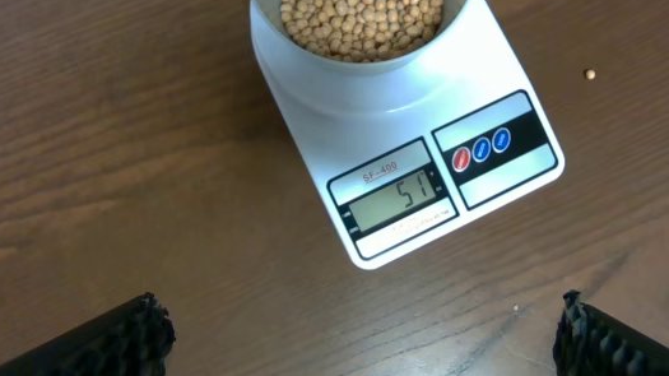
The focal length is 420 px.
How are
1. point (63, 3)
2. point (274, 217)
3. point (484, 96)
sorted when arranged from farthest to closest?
point (63, 3) > point (274, 217) > point (484, 96)

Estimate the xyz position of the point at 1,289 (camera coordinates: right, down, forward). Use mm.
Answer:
(-216, 66, 287)

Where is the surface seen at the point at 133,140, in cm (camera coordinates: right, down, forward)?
(-13.6, -3.2, 29.2)

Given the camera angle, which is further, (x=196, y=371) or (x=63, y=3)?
(x=63, y=3)

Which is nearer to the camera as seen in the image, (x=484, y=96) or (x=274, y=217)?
(x=484, y=96)

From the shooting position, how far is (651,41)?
0.894 ft

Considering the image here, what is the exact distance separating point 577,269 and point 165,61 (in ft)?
1.030

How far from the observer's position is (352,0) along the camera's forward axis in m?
0.239

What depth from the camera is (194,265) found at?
0.279 meters

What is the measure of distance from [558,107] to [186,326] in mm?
288

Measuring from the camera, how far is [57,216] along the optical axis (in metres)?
0.290

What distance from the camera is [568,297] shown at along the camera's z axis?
0.821 feet

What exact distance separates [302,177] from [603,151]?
0.205 metres

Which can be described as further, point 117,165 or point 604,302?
point 117,165

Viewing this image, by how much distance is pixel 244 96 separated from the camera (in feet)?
0.951

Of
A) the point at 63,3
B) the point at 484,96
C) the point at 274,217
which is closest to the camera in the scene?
the point at 484,96

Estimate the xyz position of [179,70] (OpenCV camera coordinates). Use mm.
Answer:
(-108, -82, 295)

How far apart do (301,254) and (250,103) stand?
10.8 centimetres

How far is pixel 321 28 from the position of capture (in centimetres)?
23.2

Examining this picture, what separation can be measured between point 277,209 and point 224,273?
5.3 cm

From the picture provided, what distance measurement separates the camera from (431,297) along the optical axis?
265 mm

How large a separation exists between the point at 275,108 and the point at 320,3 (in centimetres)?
7.8

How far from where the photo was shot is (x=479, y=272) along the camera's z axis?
0.868 ft
